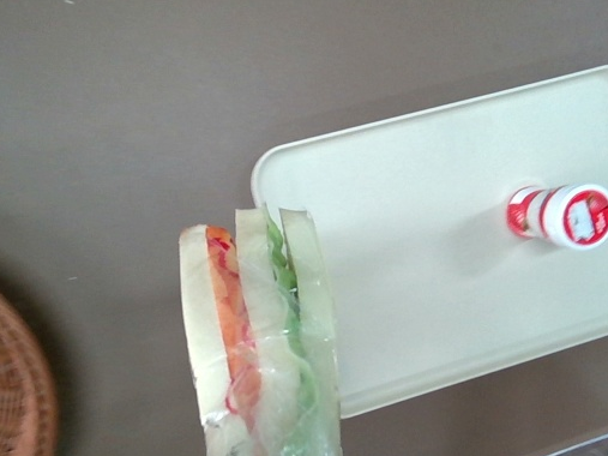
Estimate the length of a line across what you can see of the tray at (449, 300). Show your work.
Physical size ≈ 26.9 cm
Edges: (434, 108), (514, 364)
Size in pixels = √((514 - 434)² + (364 - 108)²) = 268 px
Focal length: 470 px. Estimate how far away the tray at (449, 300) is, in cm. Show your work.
Depth = focal length × physical size / size in pixels = 470 × 26.9 / 268 = 47.2 cm
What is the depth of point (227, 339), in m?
0.140
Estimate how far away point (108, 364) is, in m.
0.423
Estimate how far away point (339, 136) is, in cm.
41.2
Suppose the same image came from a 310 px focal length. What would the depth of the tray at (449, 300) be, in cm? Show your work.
Depth = focal length × physical size / size in pixels = 310 × 26.9 / 268 = 31.1 cm
